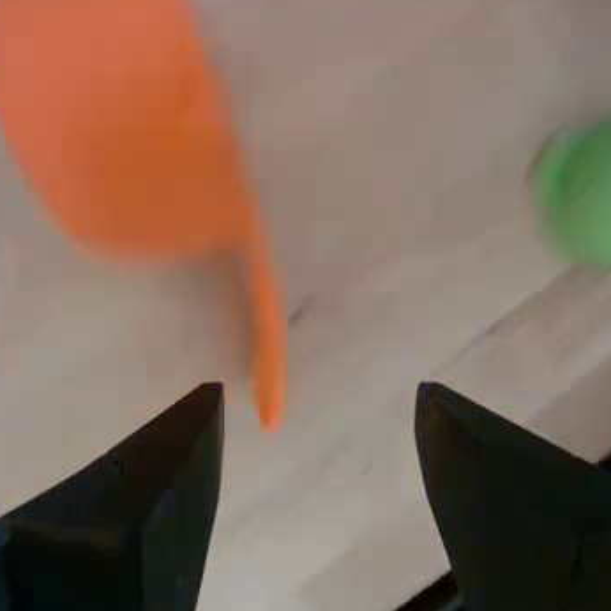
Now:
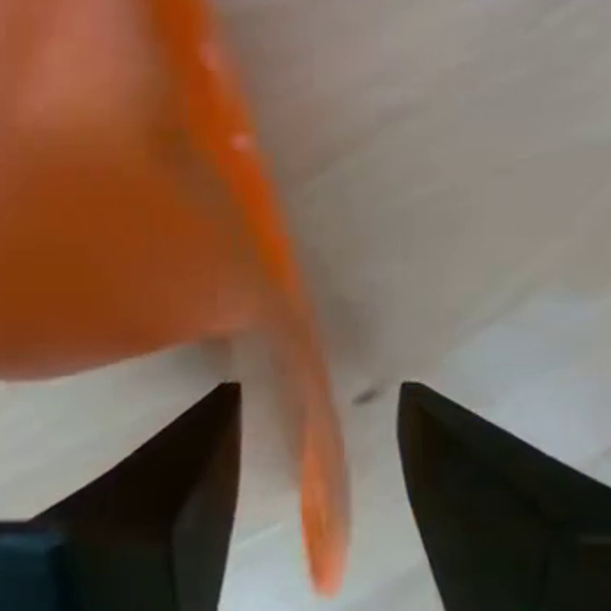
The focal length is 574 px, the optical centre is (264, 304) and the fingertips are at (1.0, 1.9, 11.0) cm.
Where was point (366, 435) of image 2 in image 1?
[299, 343]
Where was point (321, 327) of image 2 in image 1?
[271, 267]
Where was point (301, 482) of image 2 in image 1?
[255, 375]
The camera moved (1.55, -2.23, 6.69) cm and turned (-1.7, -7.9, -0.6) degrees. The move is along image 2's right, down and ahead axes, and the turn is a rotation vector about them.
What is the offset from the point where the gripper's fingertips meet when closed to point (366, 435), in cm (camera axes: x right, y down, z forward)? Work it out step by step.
Same point in image 1: (299, 343)
Lens distortion: small
Without the rotation = (299, 343) rotated by (1.7, 7.9, 0.6) degrees = (379, 327)
Disparity in y = 327 - 435 = -108 px
Pixels from centre = 327 - 304 = 23 px
Depth = (focal length × move down - pixels from centre × move ahead) / disparity = (574 × (-2.23) - 23 × 6.69) / (-108) = (-1280.02 - 153.87) / (-108) = -1433.89 / (-108) = 13.3 cm
Right of the camera = (x - centre x) × depth / focal length = (366 - 264) × 13.3 / 574 = 2.4 cm
Down from the camera = (y - centre y) × depth / focal length = (435 - 304) × 13.3 / 574 = 3.0 cm
From the fingertips = (right, down, depth) - fingertips = (2.4, 3.0, 13.3) - (1.0, 1.9, 11.0) = (1.4, 1.1, 2.3) cm
Is that point where the fingertips would close? no
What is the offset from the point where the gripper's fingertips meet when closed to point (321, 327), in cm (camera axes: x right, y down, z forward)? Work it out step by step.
Same point in image 1: (271, 267)
Lens distortion: small
Without the rotation = (271, 267) rotated by (1.7, 7.9, 0.6) degrees = (351, 250)
Disparity in y = 250 - 327 = -77 px
Pixels from centre = 250 - 304 = -54 px
Depth = (focal length × move down - pixels from centre × move ahead) / disparity = (574 × (-2.23) - (-54) × 6.69) / (-77) = (-1280.02 - (-361.26)) / (-77) = -918.76 / (-77) = 11.9 cm
Right of the camera = (x - centre x) × depth / focal length = (321 - 264) × 11.9 / 574 = 1.2 cm
Down from the camera = (y - centre y) × depth / focal length = (327 - 304) × 11.9 / 574 = 0.5 cm
From the fingertips = (right, down, depth) - fingertips = (1.2, 0.5, 11.9) - (1.0, 1.9, 11.0) = (0.2, -1.4, 0.9) cm
Is that point where the fingertips would close? maybe
